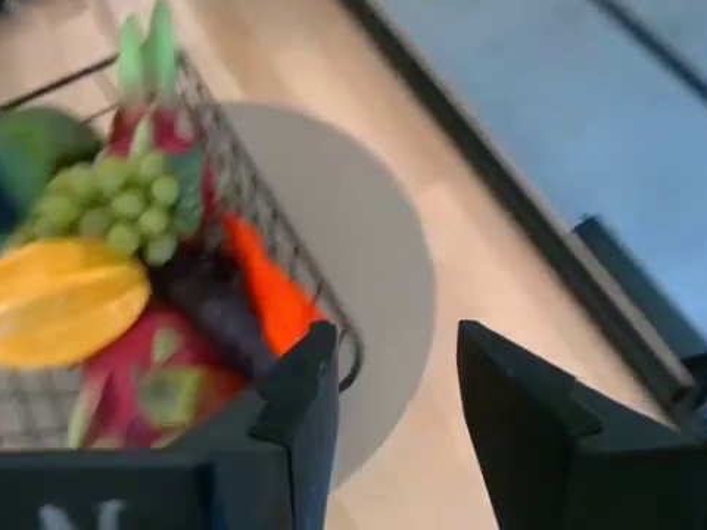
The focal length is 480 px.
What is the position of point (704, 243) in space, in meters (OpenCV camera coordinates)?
(0.954, -0.058, 1.296)

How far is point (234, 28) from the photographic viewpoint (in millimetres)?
527

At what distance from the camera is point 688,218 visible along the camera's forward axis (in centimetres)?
132.8

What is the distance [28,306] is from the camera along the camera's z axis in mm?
270

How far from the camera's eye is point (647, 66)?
1.550 m

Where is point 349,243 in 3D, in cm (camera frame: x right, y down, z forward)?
(-0.4, -1.9, 42.3)

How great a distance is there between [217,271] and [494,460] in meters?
0.276

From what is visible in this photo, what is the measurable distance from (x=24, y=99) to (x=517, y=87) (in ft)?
4.587

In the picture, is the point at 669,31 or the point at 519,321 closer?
the point at 519,321

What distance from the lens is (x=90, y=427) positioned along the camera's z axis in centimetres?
27.1

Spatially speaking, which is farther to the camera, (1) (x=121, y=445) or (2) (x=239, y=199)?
(2) (x=239, y=199)

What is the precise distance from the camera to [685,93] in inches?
59.29

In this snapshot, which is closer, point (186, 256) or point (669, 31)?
point (186, 256)

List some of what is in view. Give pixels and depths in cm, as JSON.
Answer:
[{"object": "orange carrot", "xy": [264, 289], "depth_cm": 30.1}, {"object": "grey round mat", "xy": [364, 265], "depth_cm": 41.5}]

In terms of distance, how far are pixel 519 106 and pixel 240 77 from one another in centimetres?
120.1

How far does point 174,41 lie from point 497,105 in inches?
52.44

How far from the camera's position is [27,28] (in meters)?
0.518

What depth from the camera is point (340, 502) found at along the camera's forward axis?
0.347 m
